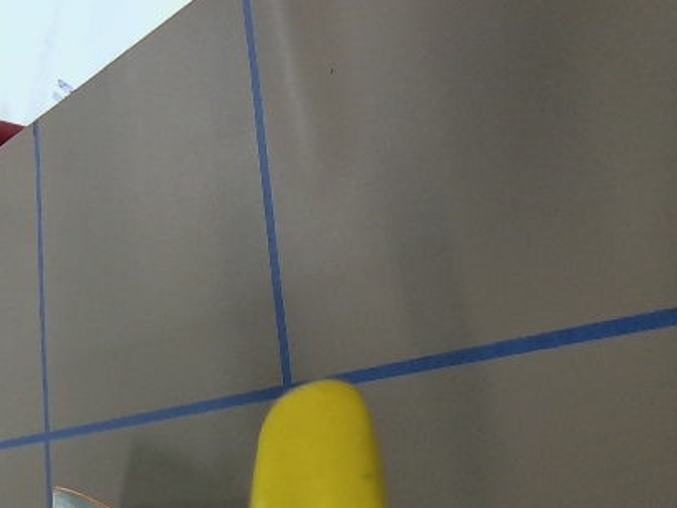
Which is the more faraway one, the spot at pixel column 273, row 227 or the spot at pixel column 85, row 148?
the spot at pixel column 85, row 148
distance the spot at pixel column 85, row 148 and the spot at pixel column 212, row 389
around 34.8 centimeters
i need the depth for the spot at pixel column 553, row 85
around 49.3 centimeters
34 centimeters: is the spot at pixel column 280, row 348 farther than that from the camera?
yes
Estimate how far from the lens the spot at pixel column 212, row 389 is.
around 67.3 centimeters
